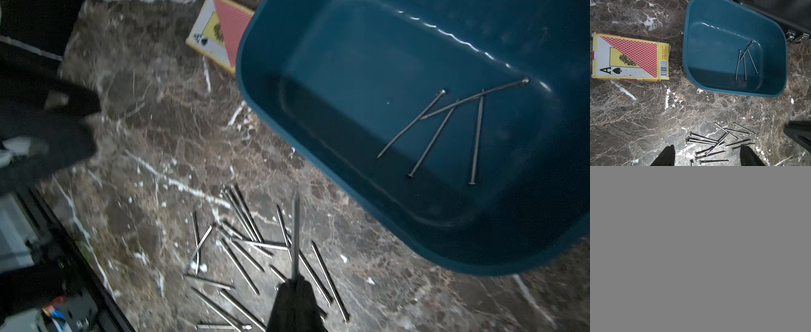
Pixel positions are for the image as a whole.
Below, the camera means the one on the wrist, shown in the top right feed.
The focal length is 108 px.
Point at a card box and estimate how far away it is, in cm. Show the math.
Pixel: (630, 57)
Edge pixels: (630, 79), (631, 38)
Size in the image = √((631 − 630)² + (79 − 38)²) = 41 px
Real size ≈ 6.5 cm
Distance = focal length × real size / size in the image = 108 × 6.5 / 41 = 17.1 cm
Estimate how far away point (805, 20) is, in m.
0.302
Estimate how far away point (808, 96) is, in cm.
39.3
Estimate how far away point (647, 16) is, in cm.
20.9
